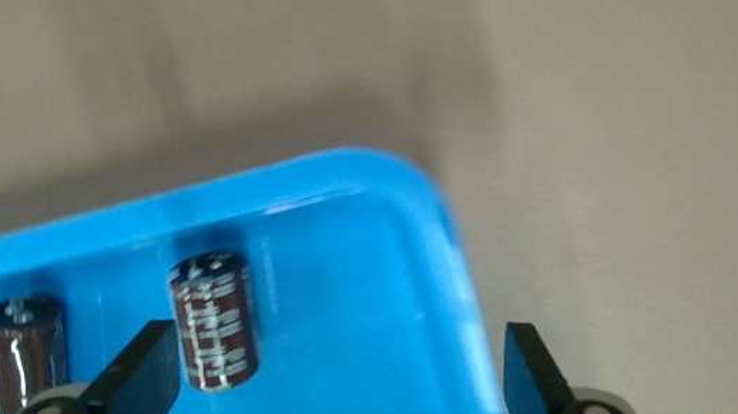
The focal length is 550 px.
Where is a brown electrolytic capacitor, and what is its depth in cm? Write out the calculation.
Position in the image: (211, 293)
Opposite edges: (204, 254), (229, 387)
Span in the image = √((229 − 204)² + (387 − 254)²) = 135 px
Actual span ≈ 5.1 cm
Distance from the camera = focal length × actual span ÷ span in the image = 550 × 5.1 ÷ 135 = 20.8 cm
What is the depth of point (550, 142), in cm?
21.4
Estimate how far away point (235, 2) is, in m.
0.208
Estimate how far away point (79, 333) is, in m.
0.237
